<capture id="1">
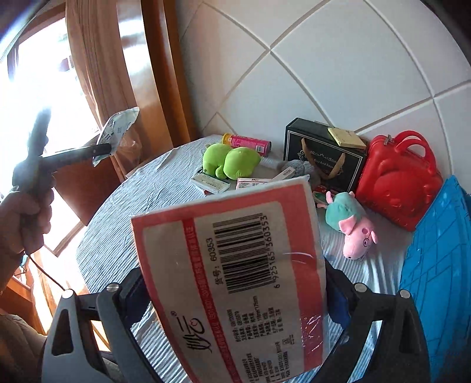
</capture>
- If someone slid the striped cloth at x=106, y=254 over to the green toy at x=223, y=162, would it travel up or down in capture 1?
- Up.
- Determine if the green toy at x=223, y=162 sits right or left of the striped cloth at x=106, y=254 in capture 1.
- Right.
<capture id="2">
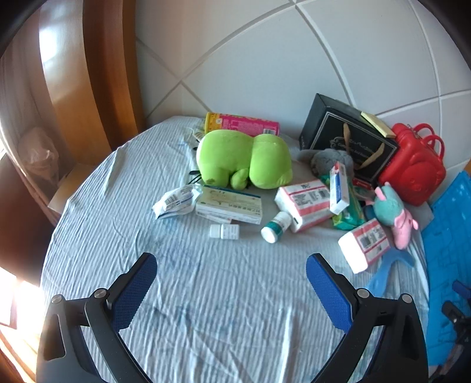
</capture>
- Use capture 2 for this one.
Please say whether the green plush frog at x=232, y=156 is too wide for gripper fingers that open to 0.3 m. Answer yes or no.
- No.
